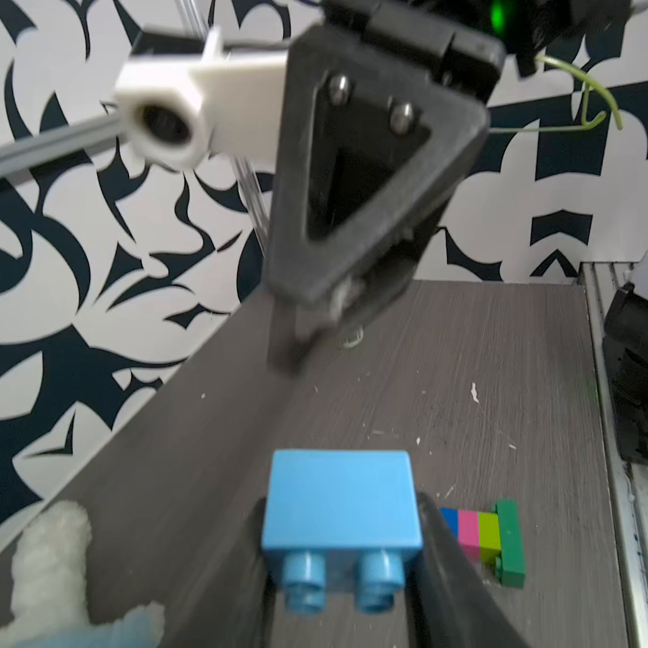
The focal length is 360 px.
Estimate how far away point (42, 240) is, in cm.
56.1
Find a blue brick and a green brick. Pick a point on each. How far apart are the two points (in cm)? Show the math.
Blue brick: at (343, 541), depth: about 6.9 cm
Green brick: at (512, 579), depth: about 33.2 cm
Gap across the image: about 24.7 cm
Depth gap = 33.2 - 6.9 = 26.3 cm
Straight-line distance = sqrt(gap across the image^2 + depth gap^2) = sqrt(24.7^2 + 26.3^2) = 36.1 cm
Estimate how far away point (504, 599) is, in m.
0.34
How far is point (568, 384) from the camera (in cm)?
50.7
